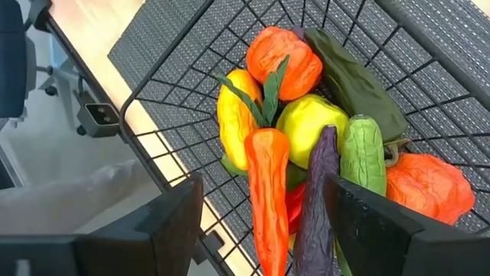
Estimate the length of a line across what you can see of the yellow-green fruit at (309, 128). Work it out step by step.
Actual size ≈ 5.5 cm
Opposite edges: (290, 140), (342, 111)
Size in pixels = √((342 − 290)² + (140 − 111)²) = 60 px
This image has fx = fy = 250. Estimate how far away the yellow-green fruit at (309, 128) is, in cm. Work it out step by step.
Depth = focal length × actual size / size in pixels = 250 × 5.5 / 60 = 22.9 cm
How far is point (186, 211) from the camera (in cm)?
7.9
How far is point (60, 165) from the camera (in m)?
1.677
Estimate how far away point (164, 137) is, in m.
0.368
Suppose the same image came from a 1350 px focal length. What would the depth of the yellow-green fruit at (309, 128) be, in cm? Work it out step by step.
Depth = focal length × actual size / size in pixels = 1350 × 5.5 / 60 = 123.8 cm
